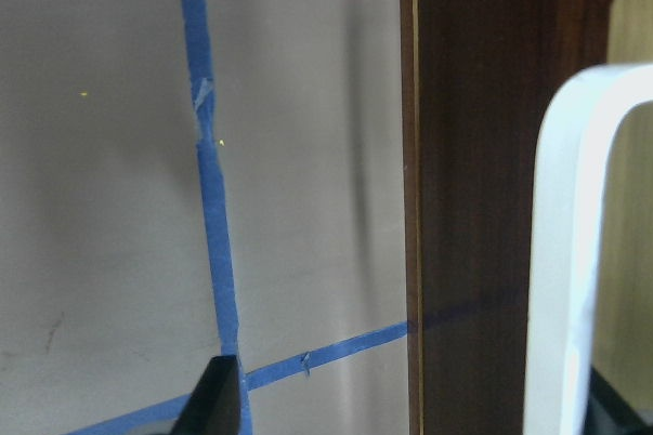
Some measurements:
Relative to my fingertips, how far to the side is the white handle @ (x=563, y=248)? I'd say 4.2 centimetres right.
